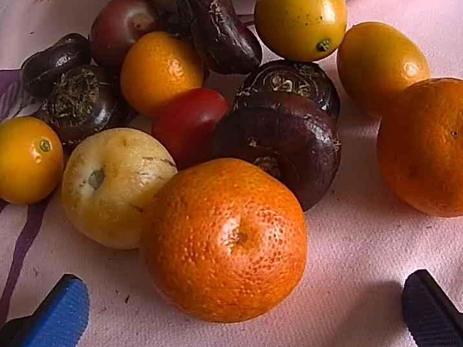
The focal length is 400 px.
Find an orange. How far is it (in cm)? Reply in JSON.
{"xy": [223, 246], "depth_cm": 9.5}
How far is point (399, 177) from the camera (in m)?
0.12
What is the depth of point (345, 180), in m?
0.14
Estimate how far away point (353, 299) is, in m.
0.12
